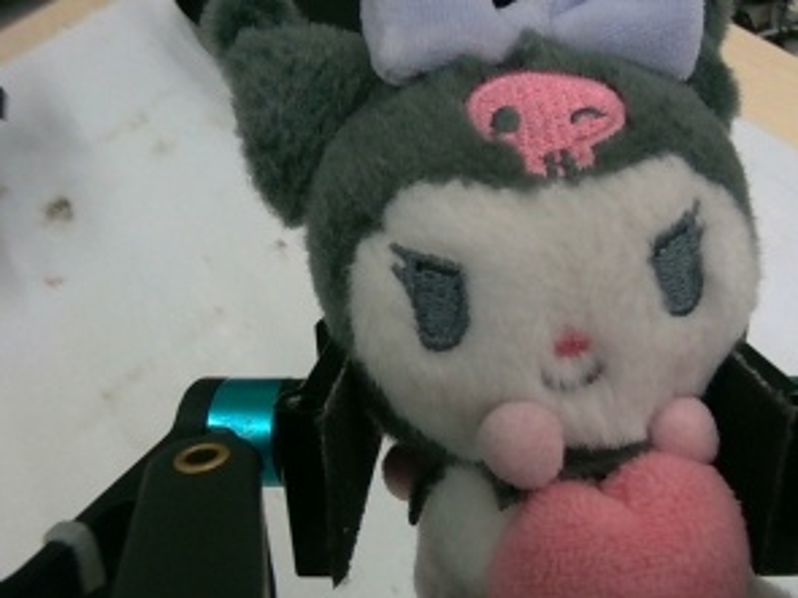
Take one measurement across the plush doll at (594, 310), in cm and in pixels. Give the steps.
Real size ≈ 5.1 cm
Edges: (347, 351), (755, 284)
Apparent size = √((755 - 347)² + (351 - 284)²) = 413 px
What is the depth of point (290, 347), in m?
0.30
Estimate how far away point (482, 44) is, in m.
0.07
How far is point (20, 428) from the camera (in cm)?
29.9
